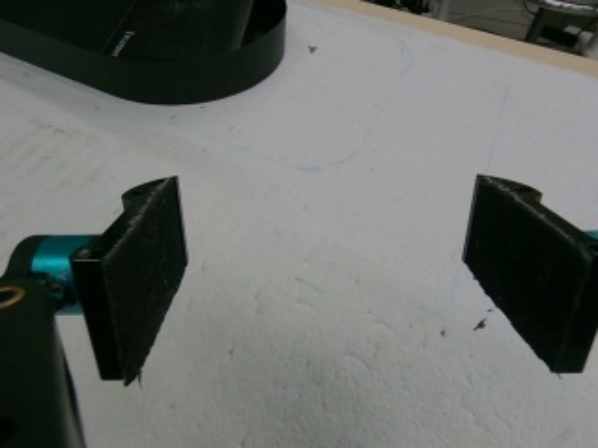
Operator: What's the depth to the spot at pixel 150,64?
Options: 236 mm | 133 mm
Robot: 236 mm
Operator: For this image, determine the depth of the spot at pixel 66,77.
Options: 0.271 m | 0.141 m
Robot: 0.271 m
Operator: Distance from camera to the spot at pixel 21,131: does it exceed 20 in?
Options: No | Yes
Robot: No
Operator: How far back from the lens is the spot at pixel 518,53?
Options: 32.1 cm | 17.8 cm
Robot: 32.1 cm
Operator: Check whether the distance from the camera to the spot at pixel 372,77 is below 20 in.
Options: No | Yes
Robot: Yes
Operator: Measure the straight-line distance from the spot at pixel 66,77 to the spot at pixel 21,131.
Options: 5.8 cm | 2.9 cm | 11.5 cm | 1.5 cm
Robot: 5.8 cm
